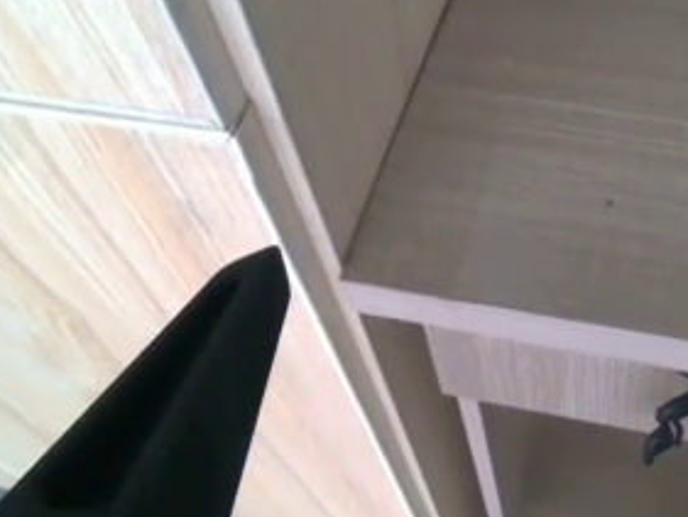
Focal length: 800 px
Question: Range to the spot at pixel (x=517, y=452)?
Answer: 31.5 inches

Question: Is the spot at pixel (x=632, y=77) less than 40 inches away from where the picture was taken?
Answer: yep

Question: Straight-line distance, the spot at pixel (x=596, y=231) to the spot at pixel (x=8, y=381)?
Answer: 17.5 inches

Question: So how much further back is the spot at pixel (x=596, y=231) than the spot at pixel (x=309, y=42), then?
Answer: 2.1 inches

